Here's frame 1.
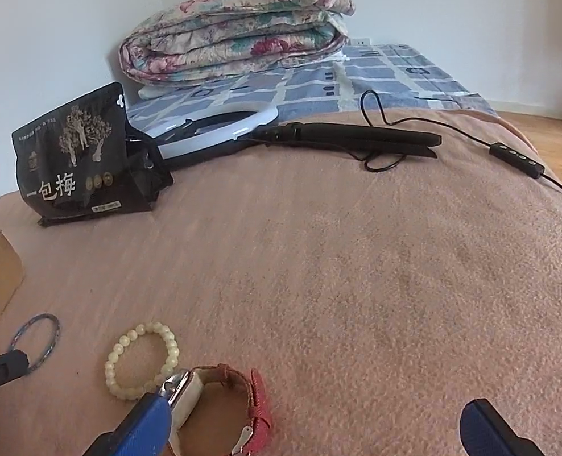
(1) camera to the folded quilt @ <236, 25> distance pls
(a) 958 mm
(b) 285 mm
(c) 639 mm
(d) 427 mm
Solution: a
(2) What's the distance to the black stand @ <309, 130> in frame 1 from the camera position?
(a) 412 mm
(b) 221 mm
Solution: a
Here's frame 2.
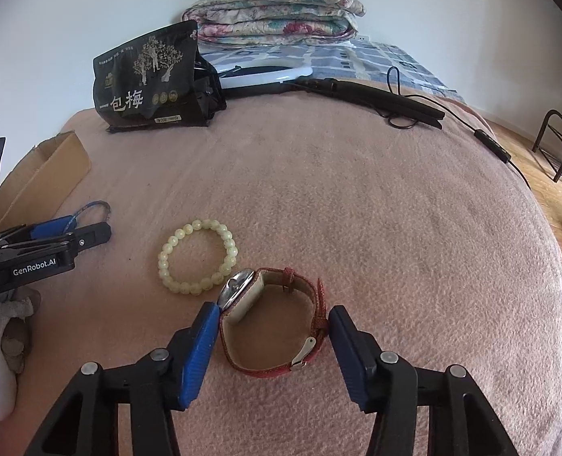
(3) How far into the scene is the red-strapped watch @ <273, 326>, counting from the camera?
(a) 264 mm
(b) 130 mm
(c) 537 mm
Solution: b
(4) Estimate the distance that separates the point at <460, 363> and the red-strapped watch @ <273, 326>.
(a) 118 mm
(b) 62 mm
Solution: a
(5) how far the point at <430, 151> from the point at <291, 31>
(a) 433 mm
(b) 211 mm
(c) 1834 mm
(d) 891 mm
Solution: d
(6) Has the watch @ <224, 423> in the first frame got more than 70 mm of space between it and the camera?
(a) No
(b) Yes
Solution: b
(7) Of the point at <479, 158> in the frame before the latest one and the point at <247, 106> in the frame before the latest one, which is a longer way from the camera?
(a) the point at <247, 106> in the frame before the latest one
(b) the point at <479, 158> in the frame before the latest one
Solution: a
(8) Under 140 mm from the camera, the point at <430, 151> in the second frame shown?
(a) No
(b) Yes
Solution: a
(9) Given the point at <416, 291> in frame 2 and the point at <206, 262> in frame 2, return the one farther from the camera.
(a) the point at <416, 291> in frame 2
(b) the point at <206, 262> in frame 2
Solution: b
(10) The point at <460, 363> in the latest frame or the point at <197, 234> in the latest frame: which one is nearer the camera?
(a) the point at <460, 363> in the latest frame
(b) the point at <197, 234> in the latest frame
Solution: a
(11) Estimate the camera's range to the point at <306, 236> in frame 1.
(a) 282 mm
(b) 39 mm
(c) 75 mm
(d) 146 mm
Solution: a
